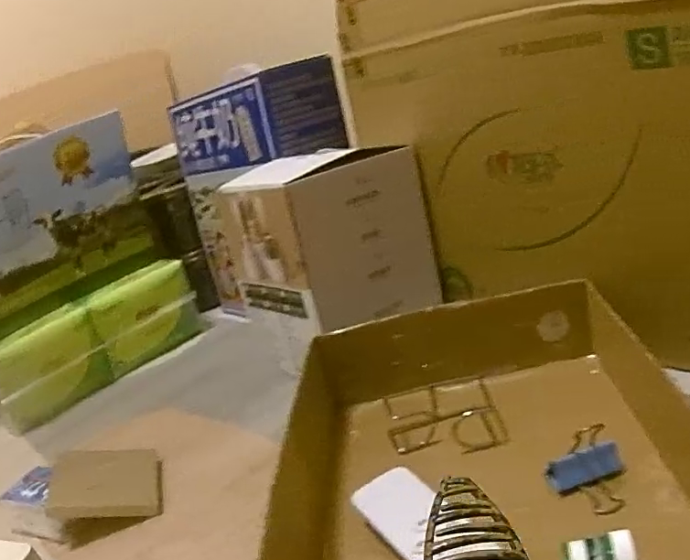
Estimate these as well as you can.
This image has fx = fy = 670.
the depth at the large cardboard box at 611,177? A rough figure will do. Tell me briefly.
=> The large cardboard box at 611,177 sits about 45 cm away.
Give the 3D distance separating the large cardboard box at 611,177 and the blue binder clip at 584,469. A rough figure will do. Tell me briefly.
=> My estimate is 21 cm.
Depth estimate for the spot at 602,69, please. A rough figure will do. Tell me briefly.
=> Close to 43 cm.
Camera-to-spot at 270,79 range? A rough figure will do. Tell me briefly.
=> I'd say 65 cm.
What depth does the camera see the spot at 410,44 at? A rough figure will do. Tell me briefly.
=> That's 56 cm.
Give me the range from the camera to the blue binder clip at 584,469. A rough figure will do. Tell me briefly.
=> Estimated at 36 cm.
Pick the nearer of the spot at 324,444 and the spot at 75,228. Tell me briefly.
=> That would be the spot at 324,444.
